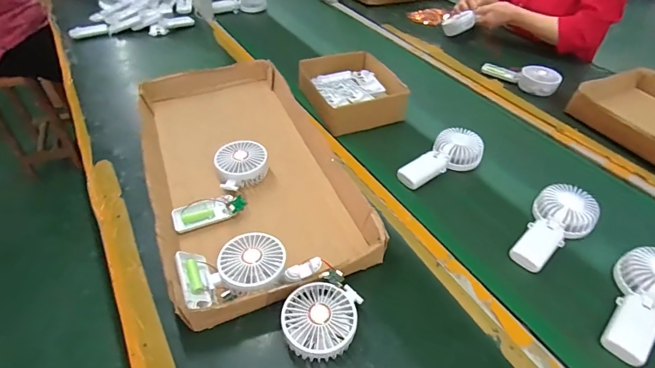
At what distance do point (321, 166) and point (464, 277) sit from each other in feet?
0.974

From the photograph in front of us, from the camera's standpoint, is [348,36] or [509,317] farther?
[348,36]

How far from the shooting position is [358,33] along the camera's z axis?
1182mm

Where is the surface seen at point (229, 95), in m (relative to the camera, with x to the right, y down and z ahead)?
(-0.217, -0.197, 0.847)

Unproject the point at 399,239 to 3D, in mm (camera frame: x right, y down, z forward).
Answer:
(106, 82, 565)

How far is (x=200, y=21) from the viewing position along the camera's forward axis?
1.186 meters

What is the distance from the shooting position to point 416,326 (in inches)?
18.55

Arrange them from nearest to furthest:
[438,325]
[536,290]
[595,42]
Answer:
1. [438,325]
2. [536,290]
3. [595,42]

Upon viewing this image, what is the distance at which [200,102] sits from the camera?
81.8cm

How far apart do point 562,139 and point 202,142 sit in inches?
29.08

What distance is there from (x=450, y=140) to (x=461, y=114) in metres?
0.156

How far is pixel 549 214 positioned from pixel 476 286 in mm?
190

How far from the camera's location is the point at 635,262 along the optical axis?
530 millimetres

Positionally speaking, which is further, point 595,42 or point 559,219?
point 595,42

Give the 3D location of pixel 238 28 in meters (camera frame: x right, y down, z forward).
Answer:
(-0.287, -0.504, 1.233)

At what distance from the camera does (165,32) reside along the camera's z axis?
3.615 feet

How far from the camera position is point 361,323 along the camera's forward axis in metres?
0.468

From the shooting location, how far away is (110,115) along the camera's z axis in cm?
82.0

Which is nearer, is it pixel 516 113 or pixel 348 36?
pixel 516 113

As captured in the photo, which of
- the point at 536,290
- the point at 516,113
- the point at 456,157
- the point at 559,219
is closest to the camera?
the point at 536,290

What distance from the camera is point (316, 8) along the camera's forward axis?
136.2 centimetres

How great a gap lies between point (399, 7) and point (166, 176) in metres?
1.076

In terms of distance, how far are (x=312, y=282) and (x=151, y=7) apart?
3.742 feet
